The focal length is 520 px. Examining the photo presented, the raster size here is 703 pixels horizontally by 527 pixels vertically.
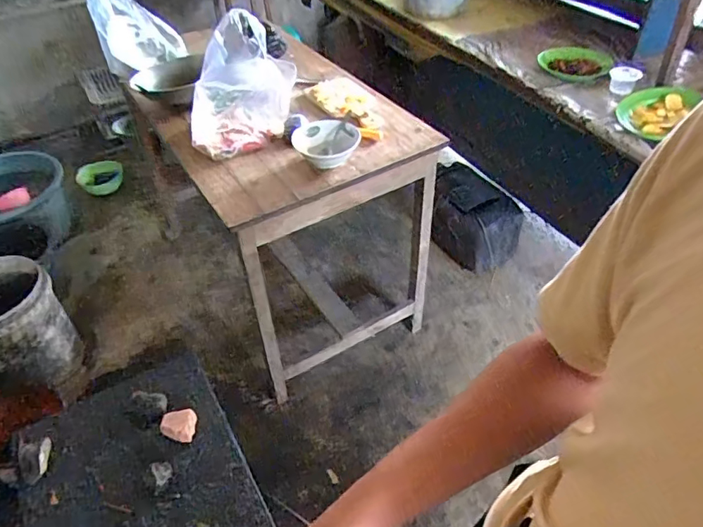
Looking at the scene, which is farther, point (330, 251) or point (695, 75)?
point (330, 251)

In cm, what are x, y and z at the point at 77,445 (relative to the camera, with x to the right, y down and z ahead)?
(-55.6, 36.9, 105.6)

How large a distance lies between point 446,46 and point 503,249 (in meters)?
0.787

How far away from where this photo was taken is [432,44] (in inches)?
73.79

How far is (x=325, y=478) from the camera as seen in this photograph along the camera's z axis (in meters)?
1.486

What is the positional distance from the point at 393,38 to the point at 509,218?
0.787 metres

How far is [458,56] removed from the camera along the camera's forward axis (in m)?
1.882

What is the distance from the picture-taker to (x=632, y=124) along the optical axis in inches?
52.21

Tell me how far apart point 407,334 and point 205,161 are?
91.0cm

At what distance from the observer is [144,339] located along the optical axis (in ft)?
6.599

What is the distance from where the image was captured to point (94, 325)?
1978mm

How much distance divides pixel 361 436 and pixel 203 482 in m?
0.655

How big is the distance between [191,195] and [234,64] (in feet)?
3.927

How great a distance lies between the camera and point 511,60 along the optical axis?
6.034ft

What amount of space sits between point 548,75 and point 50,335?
1788mm

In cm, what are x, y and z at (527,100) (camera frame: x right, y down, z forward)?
(50.5, -46.6, 149.1)

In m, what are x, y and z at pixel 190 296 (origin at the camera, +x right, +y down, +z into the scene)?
(-0.646, 0.134, 2.091)

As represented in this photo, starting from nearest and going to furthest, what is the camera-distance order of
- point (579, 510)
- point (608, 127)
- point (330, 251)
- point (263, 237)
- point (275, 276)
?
point (579, 510) → point (263, 237) → point (608, 127) → point (275, 276) → point (330, 251)

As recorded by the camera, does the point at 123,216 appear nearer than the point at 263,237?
No

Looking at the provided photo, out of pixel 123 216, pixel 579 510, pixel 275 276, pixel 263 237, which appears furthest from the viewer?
pixel 123 216

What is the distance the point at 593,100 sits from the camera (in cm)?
143.8

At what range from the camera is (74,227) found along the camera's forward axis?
223.7 centimetres
